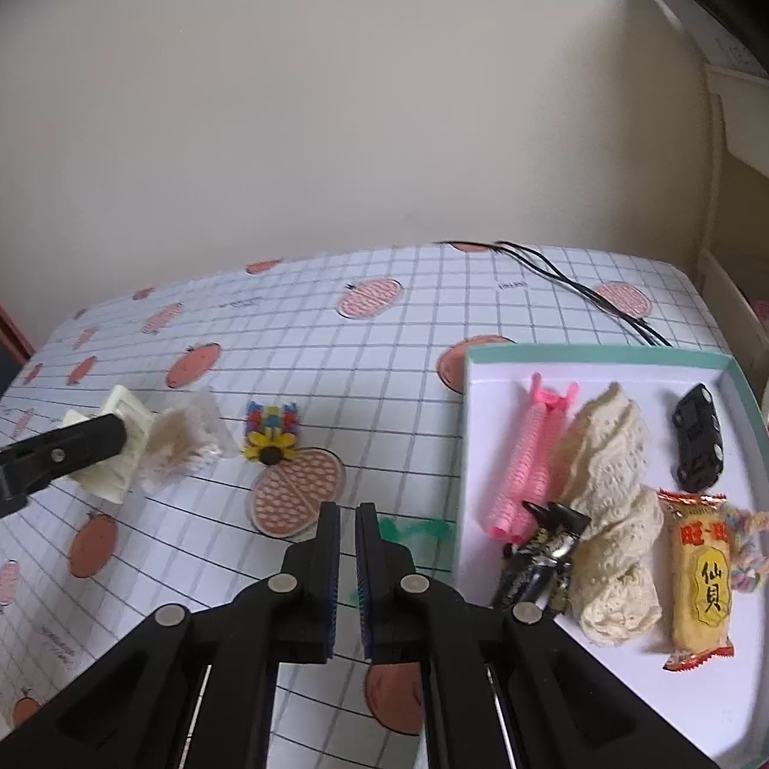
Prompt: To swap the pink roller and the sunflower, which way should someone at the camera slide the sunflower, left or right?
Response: Right.

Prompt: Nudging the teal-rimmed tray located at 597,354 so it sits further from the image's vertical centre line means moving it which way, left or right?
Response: Right.

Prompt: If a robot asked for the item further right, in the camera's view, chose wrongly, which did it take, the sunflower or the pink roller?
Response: The sunflower.

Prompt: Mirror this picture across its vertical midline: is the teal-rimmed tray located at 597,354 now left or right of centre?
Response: Left.

